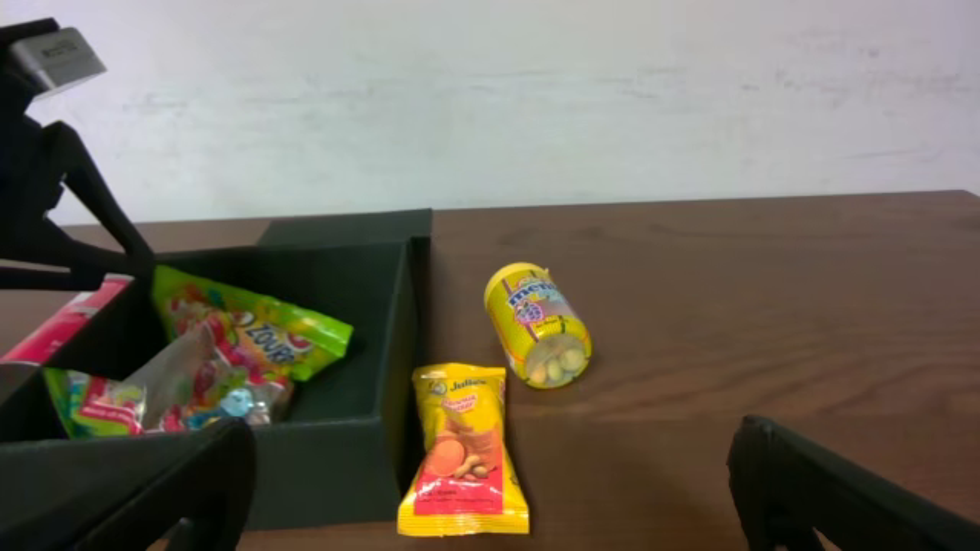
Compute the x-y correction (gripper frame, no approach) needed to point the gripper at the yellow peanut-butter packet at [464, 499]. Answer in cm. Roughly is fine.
Left 1cm / down 14cm.
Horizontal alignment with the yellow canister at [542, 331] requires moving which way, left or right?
Right.
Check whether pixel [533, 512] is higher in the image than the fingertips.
No.
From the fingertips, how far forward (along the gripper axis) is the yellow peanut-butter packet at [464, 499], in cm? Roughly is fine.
Around 11cm.
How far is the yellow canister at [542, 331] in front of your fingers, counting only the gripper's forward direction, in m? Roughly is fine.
Around 0.20m.
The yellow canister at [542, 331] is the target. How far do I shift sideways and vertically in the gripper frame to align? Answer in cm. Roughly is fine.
Right 3cm / down 9cm.
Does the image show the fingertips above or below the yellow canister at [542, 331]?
Below.
